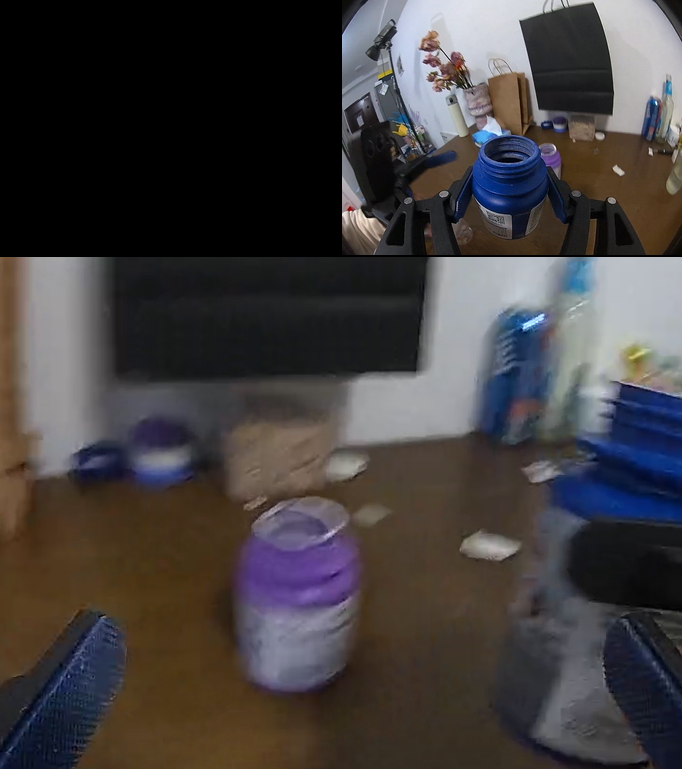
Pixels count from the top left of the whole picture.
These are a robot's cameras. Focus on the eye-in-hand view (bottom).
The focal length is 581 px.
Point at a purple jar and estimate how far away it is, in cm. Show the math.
Location: (297, 603)
Edges: (234, 594), (360, 594)
Apparent span = 360 − 234 = 126 px
Physical span ≈ 6.7 cm
Distance = focal length × physical span ÷ apparent span = 581 × 6.7 ÷ 126 = 30.9 cm
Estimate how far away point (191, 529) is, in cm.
45.3
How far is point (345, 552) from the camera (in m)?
0.297
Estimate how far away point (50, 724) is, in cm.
7.5
